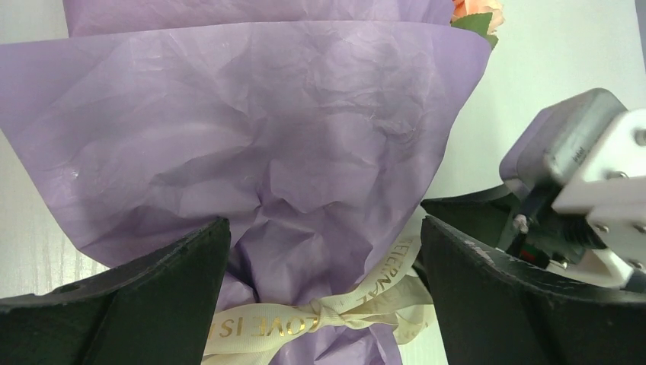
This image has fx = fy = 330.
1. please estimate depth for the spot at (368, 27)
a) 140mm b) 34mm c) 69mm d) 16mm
a
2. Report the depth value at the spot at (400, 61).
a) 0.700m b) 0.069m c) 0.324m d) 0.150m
d
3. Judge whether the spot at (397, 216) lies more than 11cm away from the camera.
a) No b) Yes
b
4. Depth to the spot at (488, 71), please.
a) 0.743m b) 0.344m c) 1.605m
b
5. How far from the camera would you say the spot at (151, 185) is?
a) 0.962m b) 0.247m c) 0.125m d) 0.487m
c
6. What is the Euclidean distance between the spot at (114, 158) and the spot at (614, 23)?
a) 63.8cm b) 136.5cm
a
